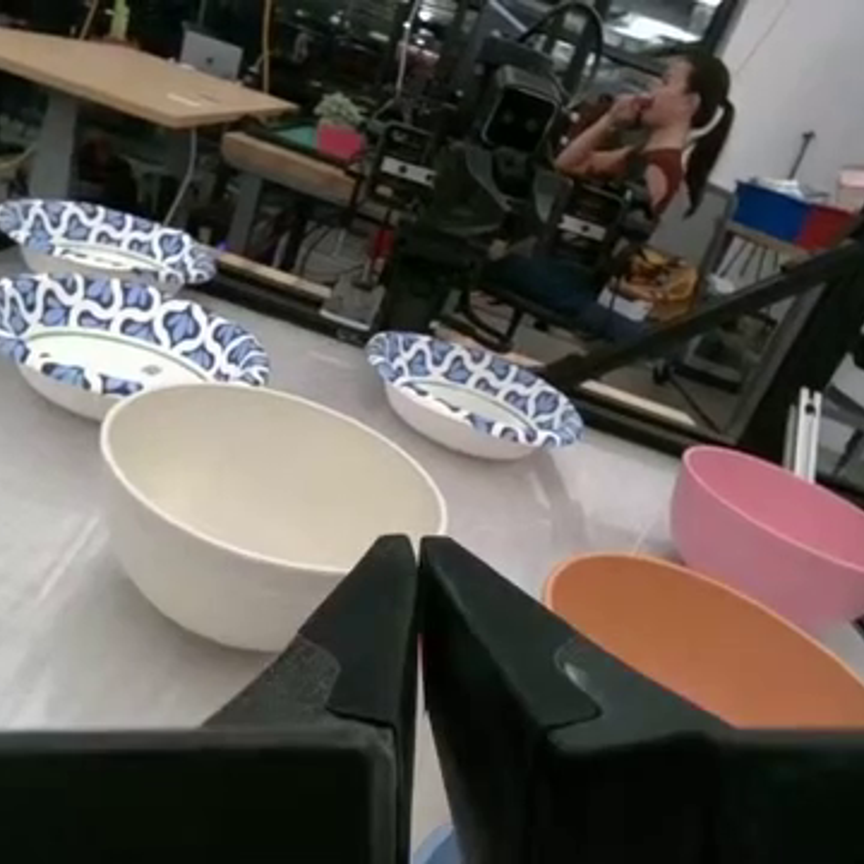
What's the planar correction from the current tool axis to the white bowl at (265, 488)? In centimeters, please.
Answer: You'd move 5 cm left and 12 cm down.
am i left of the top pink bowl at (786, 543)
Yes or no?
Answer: yes
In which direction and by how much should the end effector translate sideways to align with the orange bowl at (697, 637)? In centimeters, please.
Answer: Best guess: 16 cm right.
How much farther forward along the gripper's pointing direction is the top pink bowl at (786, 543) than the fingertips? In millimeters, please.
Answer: I'd say 321 mm.
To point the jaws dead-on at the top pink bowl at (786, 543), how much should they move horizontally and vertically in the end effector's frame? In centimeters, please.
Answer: You'd move 26 cm right and 16 cm down.
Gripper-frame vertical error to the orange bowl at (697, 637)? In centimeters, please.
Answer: Move 17 cm down.
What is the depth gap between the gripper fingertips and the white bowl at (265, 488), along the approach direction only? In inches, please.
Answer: About 12 in along the axis.
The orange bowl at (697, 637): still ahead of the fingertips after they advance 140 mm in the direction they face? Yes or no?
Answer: yes
